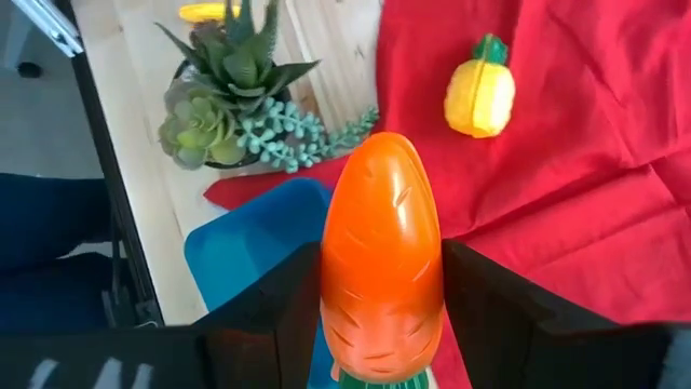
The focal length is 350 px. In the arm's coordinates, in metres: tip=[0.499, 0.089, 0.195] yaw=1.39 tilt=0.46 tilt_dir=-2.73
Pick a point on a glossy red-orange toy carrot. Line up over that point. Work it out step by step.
Glossy red-orange toy carrot: at (381, 254)
Spot straight below the gripper: (385, 254)
Error right in the image ≈ 0.003 m
Error up in the image ≈ 0.004 m
Image right, in the arm's axes = (cos(yaw), sin(yaw)) = (cos(1.39), sin(1.39)) = (0.180, 0.984)
Image up, in the arm's axes = (-sin(yaw), cos(yaw)) = (-0.984, 0.180)
Move = error right × image right + error up × image up = 0.003 × (0.180, 0.984) + 0.004 × (-0.984, 0.180) = (-0.003, 0.004) m
Goal = tip + move = (0.499, 0.089) + (-0.003, 0.004) = (0.496, 0.093) m
Distance to move = √((-0.003)² + 0.004²) = 0.005 m
Lined up already (within 0.02 m)? 0.005 < 0.02, so yes
